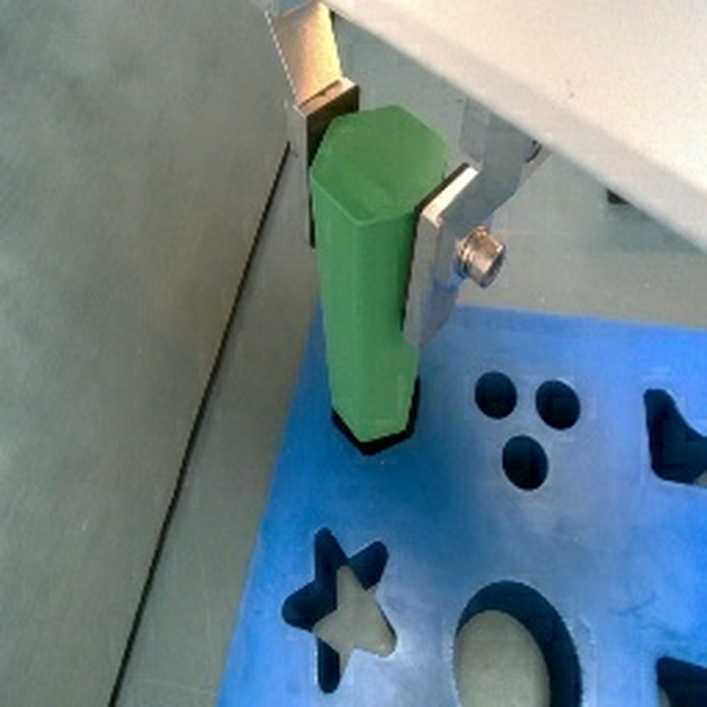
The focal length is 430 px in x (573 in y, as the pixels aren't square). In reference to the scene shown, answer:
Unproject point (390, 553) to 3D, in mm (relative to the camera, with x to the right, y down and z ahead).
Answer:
(19, 61, 177)

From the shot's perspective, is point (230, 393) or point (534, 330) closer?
point (534, 330)

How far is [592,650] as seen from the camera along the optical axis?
0.15 m

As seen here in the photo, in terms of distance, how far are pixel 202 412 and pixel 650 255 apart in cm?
29.7

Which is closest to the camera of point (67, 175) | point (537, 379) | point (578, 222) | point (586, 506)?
point (586, 506)

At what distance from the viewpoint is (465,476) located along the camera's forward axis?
18.5 cm

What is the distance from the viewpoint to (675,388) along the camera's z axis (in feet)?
0.60

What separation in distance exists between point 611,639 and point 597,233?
20.6cm

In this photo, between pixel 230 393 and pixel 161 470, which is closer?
pixel 161 470

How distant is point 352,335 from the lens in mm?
148

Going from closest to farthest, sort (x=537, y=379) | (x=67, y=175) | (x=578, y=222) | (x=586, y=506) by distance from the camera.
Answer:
(x=586, y=506)
(x=537, y=379)
(x=67, y=175)
(x=578, y=222)

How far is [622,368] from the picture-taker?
192 mm

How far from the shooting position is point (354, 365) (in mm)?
158

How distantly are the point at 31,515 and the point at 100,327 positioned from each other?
0.268ft

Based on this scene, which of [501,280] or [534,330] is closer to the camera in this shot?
[534,330]

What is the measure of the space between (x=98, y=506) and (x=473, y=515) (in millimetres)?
192

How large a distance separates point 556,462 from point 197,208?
25.6 centimetres

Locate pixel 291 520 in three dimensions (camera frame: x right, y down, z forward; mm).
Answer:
(-24, 54, 191)

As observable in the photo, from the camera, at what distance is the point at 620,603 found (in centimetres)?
15.5

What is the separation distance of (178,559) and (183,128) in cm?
22.1

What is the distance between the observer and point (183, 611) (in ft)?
0.76

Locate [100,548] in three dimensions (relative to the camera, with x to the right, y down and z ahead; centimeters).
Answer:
(-12.9, 7.6, 22.6)

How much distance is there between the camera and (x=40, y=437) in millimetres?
218
